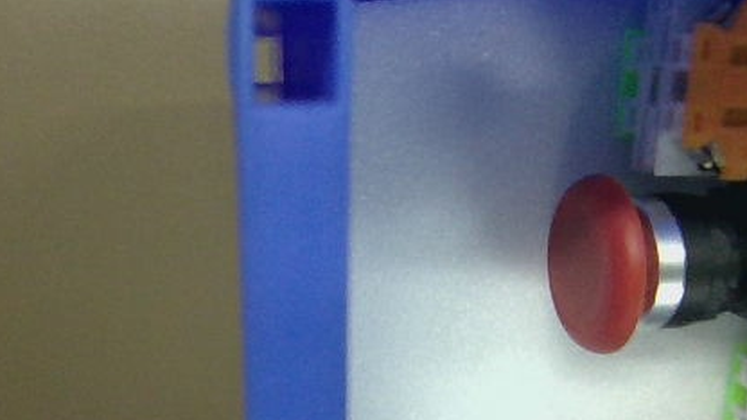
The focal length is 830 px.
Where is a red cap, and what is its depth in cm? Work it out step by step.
Position in the image: (600, 245)
Edges: (602, 176), (602, 352)
Apparent size = 352 − 176 = 176 px
Actual size ≈ 5.4 cm
Depth = focal length × actual size ÷ apparent size = 830 × 5.4 ÷ 176 = 25.5 cm
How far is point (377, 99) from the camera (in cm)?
27.8
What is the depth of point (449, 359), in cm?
29.8
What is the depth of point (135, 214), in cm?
29.3
